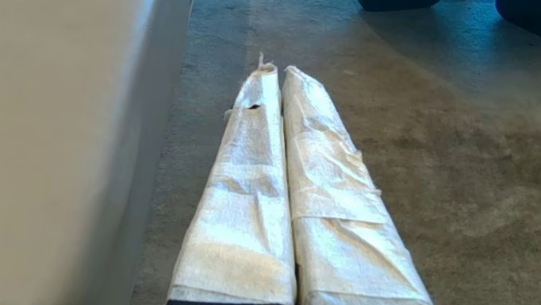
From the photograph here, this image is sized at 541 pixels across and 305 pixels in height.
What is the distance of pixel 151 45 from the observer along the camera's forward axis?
1.888 feet

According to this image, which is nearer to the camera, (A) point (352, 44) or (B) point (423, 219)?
(B) point (423, 219)

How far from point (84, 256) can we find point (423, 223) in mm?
688

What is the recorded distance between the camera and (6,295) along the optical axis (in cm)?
32.5

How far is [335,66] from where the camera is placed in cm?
120.8

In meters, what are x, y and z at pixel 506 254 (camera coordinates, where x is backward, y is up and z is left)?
(-0.901, -0.168, -0.390)

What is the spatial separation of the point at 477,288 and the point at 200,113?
603 millimetres

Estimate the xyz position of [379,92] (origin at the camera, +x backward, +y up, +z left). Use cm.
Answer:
(-115.2, 13.4, -23.8)

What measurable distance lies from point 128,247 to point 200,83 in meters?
0.68

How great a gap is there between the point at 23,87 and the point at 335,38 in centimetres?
94.1

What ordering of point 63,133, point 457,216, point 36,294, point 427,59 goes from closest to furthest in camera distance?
1. point 36,294
2. point 63,133
3. point 457,216
4. point 427,59

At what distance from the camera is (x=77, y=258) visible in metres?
0.37

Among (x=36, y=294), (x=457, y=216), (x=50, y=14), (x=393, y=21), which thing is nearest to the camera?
(x=36, y=294)

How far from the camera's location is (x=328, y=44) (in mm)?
1264

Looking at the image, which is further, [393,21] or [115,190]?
[393,21]

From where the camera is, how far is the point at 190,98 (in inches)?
43.38

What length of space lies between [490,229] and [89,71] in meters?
0.74

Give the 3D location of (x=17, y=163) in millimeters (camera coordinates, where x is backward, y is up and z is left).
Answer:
(-399, -9, 205)

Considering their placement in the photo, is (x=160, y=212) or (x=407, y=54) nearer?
(x=160, y=212)

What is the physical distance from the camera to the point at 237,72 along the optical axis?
1.16 m

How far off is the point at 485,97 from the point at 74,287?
3.409ft

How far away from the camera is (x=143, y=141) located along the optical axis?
552 millimetres

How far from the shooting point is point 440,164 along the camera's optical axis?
1024 mm
